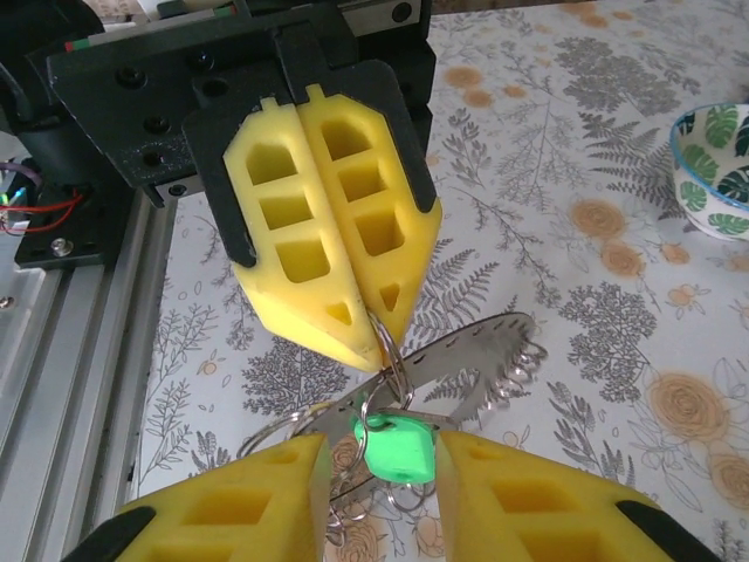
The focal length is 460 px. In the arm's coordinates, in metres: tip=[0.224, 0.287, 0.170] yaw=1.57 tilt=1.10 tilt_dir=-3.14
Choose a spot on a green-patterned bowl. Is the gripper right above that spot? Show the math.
Green-patterned bowl: at (708, 135)
Where the gripper would land: (381, 555)
Error right in the image: about 0.251 m
Error up in the image: about 0.264 m
Image right, in the arm's axes = (cos(yaw), sin(yaw)) = (cos(1.57), sin(1.57)) = (0.001, 1.000)
Image up, in the arm's axes = (-sin(yaw), cos(yaw)) = (-1.000, 0.001)
Move = error right * image right + error up * image up = 0.251 * (0.001, 1.000) + 0.264 * (-1.000, 0.001) = (-0.264, 0.251) m
Goal = tip + move = (0.224, 0.287) + (-0.264, 0.251) = (-0.040, 0.538) m
Length of the move = sqrt((-0.264)^2 + 0.251^2) = 0.364 m
Lined up (within 0.02 m)? 0.364 >= 0.02, so no
